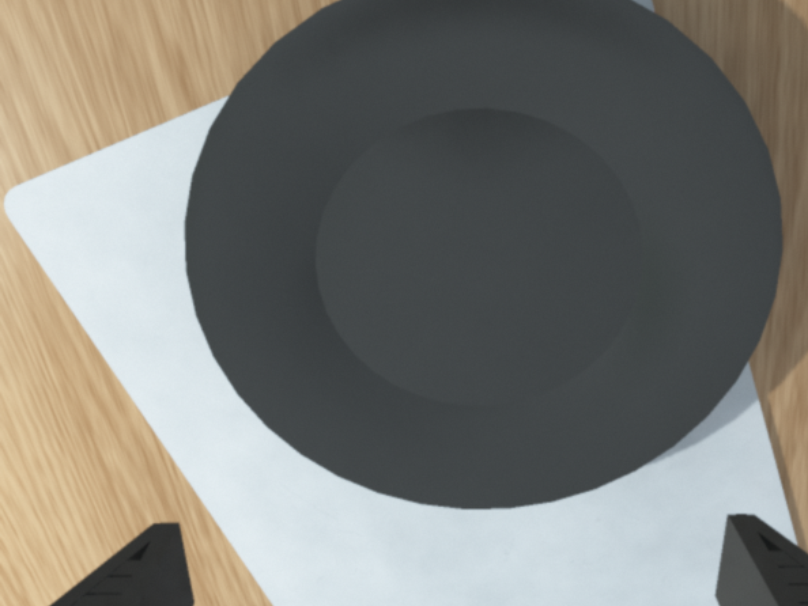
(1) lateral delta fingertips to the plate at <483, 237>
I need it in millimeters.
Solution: I'd say 14 mm to the right.
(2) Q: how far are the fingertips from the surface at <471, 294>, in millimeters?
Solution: Distance is 163 mm.
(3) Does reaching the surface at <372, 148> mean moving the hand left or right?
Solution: Looks like left.
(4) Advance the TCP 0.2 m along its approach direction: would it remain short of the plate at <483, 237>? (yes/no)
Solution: no
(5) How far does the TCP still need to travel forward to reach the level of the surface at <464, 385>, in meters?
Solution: About 0.164 m.
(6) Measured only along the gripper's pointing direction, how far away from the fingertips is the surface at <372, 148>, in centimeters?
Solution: Close to 16.0 cm.
